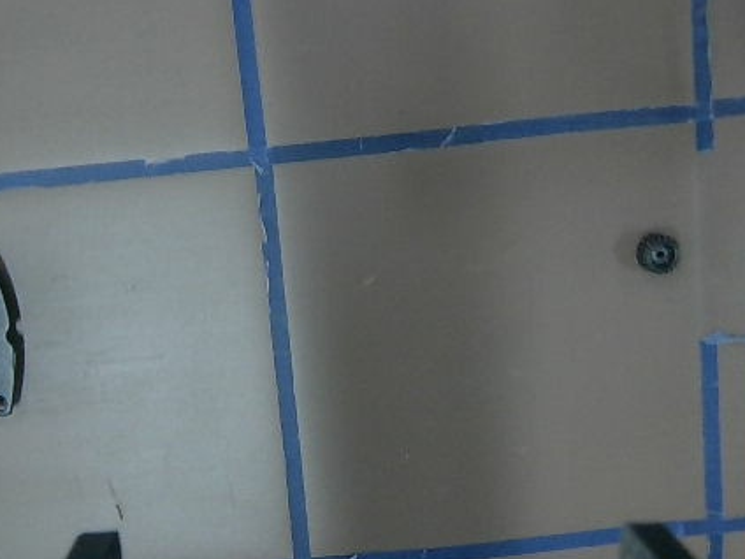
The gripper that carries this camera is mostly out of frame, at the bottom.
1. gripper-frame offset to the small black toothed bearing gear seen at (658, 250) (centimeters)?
The hand-frame displacement from the fingertips to the small black toothed bearing gear seen at (658, 250) is 18.1 cm to the right, 2.6 cm up and 29.3 cm forward.
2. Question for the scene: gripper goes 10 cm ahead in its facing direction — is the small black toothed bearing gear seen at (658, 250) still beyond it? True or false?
true
